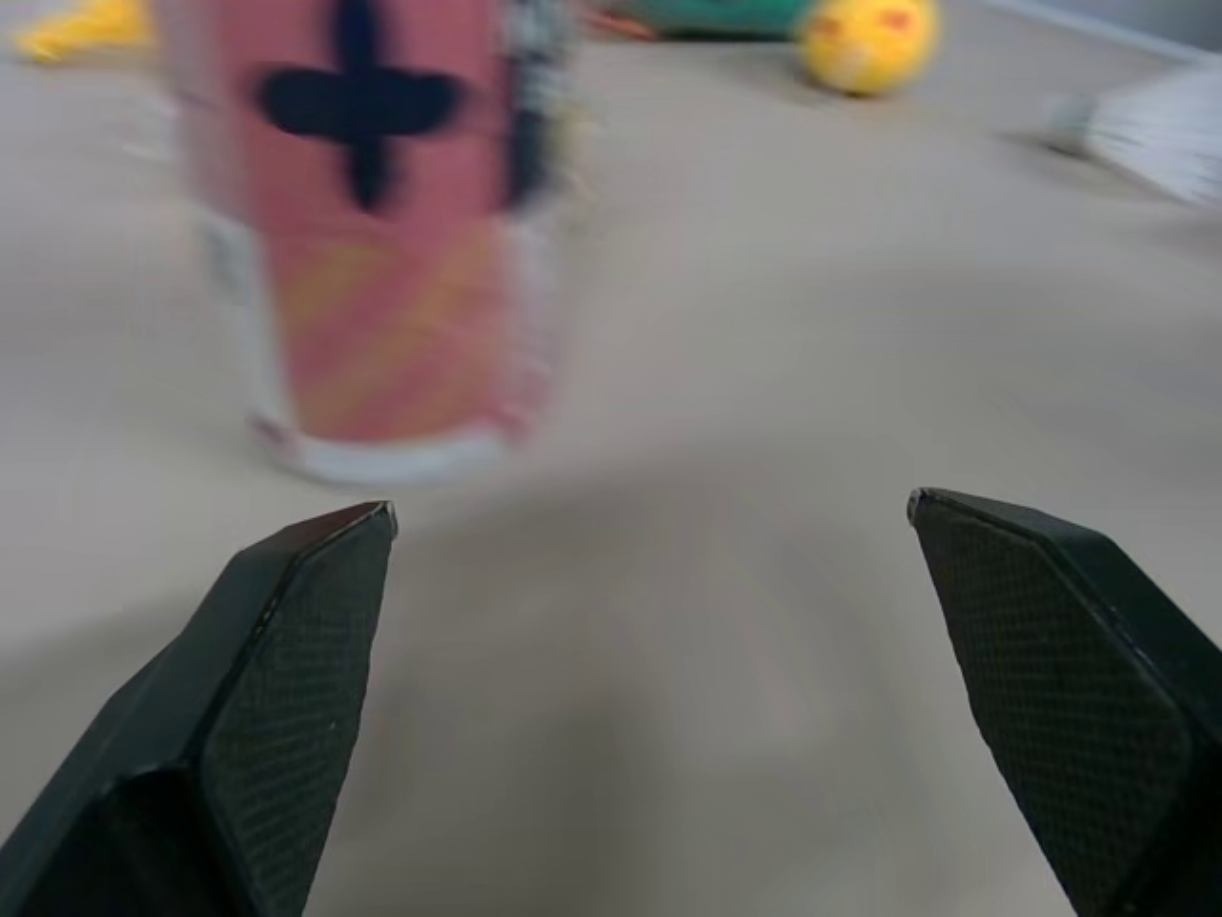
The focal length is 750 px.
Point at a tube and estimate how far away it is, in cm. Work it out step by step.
Position in the image: (375, 232)
Edges: (212, 242), (548, 242)
Apparent span = 548 - 212 = 336 px
Actual span: about 5.8 cm
Distance = focal length * actual span / apparent span = 750 * 5.8 / 336 = 12.9 cm
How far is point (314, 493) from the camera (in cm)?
14.6
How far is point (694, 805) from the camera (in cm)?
10.7
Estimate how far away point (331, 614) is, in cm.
7.9
